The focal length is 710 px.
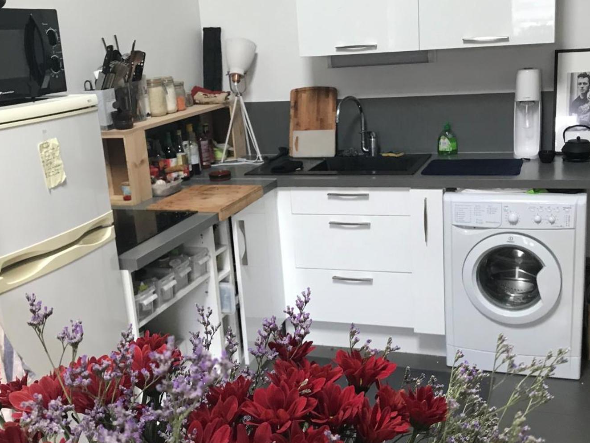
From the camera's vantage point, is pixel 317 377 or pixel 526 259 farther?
pixel 526 259

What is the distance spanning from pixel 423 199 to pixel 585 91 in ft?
3.27

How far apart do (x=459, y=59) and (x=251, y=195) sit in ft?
4.22

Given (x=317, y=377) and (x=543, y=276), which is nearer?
(x=317, y=377)

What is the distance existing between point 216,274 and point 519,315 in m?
1.31

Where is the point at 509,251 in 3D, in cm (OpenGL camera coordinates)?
(95, -13, -314)

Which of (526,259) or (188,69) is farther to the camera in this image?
(188,69)

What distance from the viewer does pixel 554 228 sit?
114 inches

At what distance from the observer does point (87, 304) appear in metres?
2.05

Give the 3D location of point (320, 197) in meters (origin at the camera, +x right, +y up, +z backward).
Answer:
(0.12, 0.11, -3.29)

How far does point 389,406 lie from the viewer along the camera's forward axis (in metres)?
0.66

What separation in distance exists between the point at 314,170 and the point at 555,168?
1101 mm

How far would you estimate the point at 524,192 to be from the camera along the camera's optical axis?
2.97 metres

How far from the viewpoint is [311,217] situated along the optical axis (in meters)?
3.33

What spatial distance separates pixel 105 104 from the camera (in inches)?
117

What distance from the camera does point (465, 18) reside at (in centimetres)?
308

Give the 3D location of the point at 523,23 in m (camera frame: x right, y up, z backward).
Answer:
(0.97, 0.84, -3.01)

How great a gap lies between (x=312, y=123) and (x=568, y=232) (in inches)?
57.7

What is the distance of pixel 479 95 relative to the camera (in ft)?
11.5

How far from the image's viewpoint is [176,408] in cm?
54

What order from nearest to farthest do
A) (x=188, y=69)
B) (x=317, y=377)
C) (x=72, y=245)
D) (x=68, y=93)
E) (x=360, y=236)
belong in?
1. (x=317, y=377)
2. (x=72, y=245)
3. (x=68, y=93)
4. (x=360, y=236)
5. (x=188, y=69)

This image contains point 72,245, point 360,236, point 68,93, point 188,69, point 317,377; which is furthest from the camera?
point 188,69

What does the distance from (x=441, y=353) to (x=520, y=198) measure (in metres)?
0.89
